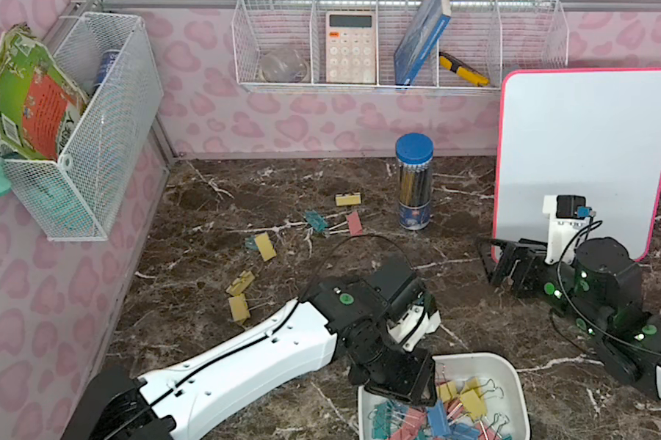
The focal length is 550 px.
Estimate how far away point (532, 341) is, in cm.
94.4
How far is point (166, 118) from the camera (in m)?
1.20
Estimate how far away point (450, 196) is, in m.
1.16
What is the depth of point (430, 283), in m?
1.02
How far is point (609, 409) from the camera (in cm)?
86.9
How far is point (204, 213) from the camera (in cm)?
113.5
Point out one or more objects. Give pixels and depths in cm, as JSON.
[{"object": "white calculator", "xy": [351, 33], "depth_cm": 96.0}, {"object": "blue book", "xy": [432, 20], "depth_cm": 87.8}, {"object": "yellow utility knife", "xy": [471, 74], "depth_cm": 98.5}, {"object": "yellow binder clip upright", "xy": [264, 242], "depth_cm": 104.5}, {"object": "blue lid pencil canister", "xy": [415, 151], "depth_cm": 96.6}, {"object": "green red snack bag", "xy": [32, 92], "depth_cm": 74.5}]
